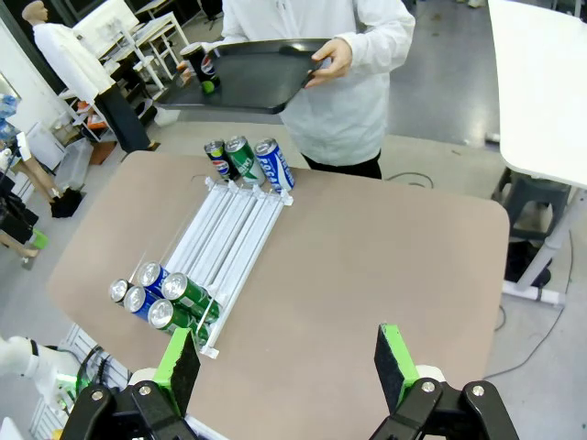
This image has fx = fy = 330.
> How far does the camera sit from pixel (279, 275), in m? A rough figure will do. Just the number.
0.65
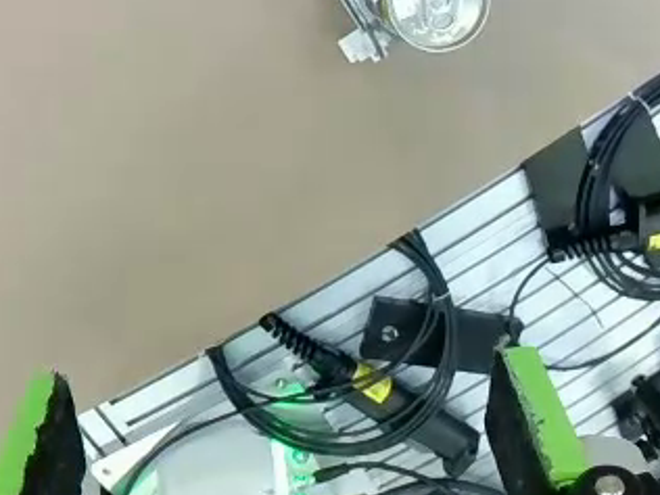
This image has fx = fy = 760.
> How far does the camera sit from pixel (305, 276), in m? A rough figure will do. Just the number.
0.54
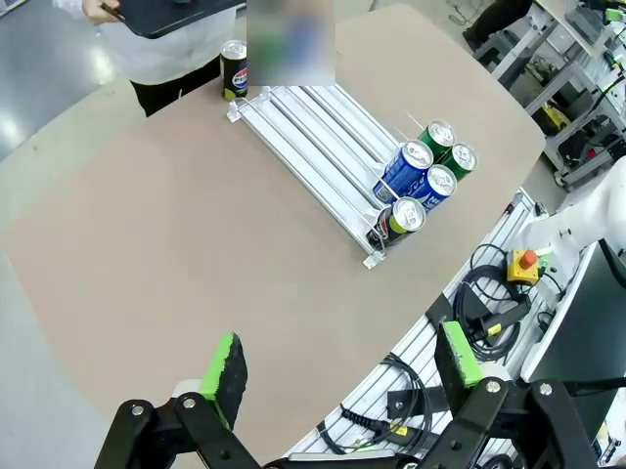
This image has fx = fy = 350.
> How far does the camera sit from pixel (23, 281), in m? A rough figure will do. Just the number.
0.45
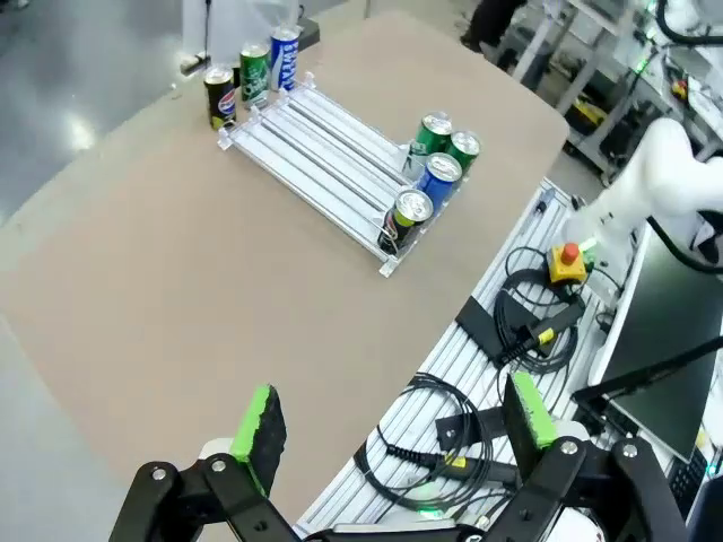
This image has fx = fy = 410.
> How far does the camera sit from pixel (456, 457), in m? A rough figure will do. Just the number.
0.66
